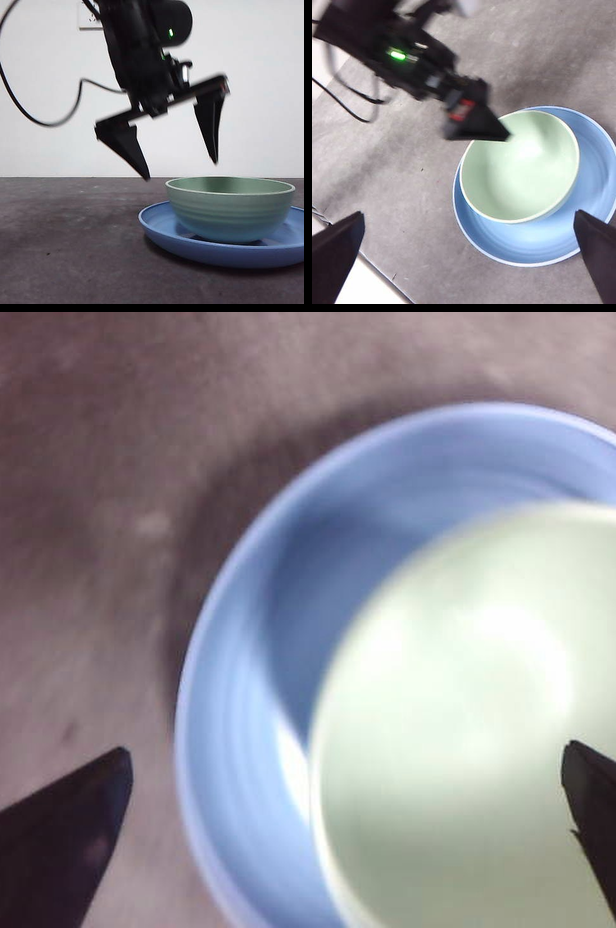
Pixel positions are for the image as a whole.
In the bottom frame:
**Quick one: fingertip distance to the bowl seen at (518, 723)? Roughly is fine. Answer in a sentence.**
Measured at the fingertips, my distance to the bowl seen at (518, 723) is 107 millimeters.

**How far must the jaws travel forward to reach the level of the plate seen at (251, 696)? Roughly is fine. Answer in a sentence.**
The fingertips would draw level with the plate seen at (251, 696) after a forward move of 58 millimeters.

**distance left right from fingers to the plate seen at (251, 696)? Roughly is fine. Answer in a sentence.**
Laterally, the plate seen at (251, 696) lies away from the gripper tips by 32 millimeters to the left.

